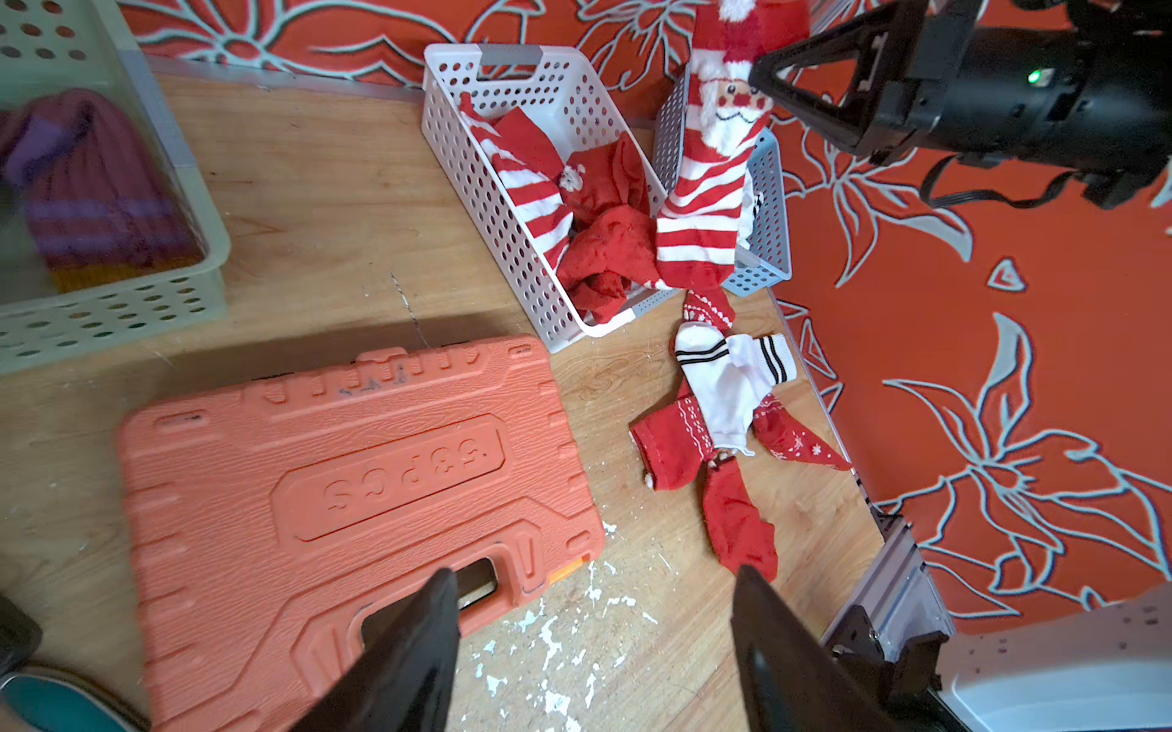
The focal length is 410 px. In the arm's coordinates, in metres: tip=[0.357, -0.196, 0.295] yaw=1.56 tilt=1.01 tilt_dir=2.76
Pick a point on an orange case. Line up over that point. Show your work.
Orange case: at (330, 482)
Where the gripper would land: (409, 570)
Offset right in the image: about -0.063 m
Offset up in the image: about 0.047 m
Image right, in the arm's axes = (cos(yaw), sin(yaw)) = (cos(1.56), sin(1.56)) = (0.011, 1.000)
Image up, in the arm's axes = (-sin(yaw), cos(yaw)) = (-1.000, 0.011)
Move = offset right * image right + offset up * image up = -0.063 * (0.011, 1.000) + 0.047 * (-1.000, 0.011) = (-0.048, -0.062) m
Target = tip + move = (0.357, -0.196) + (-0.048, -0.062) = (0.309, -0.258) m
Length of the move = sqrt((-0.048)^2 + (-0.062)^2) = 0.078 m
Lined up to begin with (within 0.02 m)? 0.078 >= 0.02, so no
